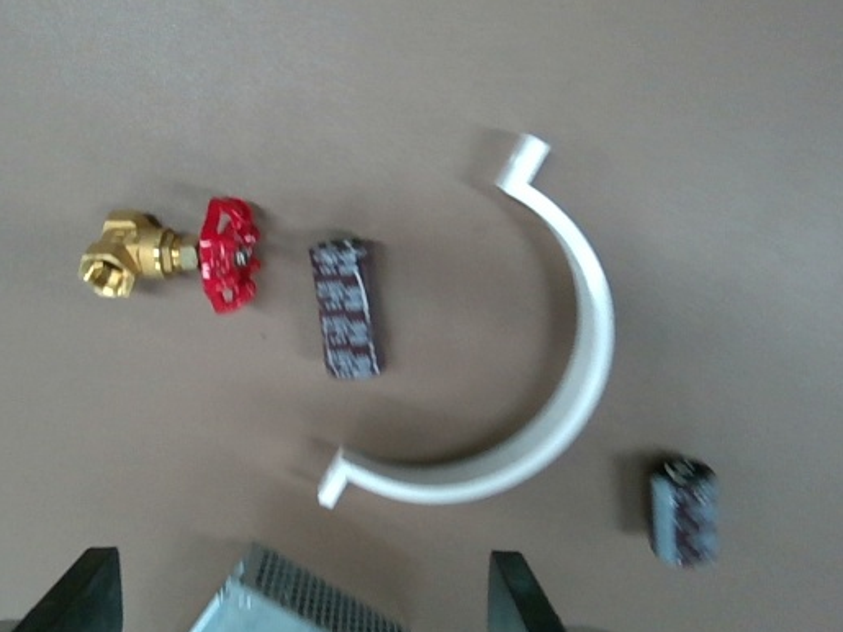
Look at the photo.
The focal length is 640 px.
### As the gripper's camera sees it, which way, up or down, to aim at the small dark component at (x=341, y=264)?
Up

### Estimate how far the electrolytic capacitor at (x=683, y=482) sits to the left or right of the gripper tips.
Right by 7.0 inches

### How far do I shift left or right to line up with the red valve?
Left by 1.5 inches

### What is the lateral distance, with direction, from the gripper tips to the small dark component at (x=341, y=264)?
Right by 0.3 inches

